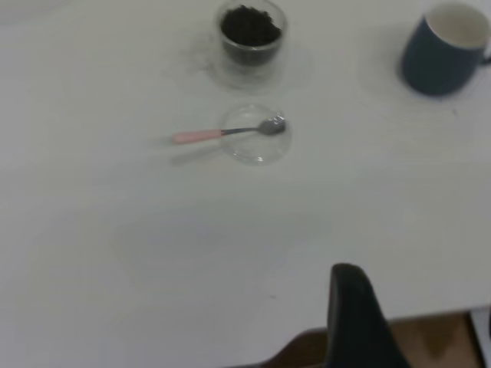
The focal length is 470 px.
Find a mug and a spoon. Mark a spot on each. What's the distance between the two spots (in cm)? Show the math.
Mug: at (443, 54), depth ≈ 54.3 cm
Spoon: at (275, 126), depth ≈ 56.4 cm
Offset in the image plane ≈ 20.7 cm
Depth offset = 56.4 - 54.3 = 2.1 cm
Total distance = √(offset in the image plane² + depth offset²) = √(20.7² + 2.1²) = 20.8 cm
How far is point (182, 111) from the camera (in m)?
0.573
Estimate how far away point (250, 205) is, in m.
0.517
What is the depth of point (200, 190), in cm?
52.3
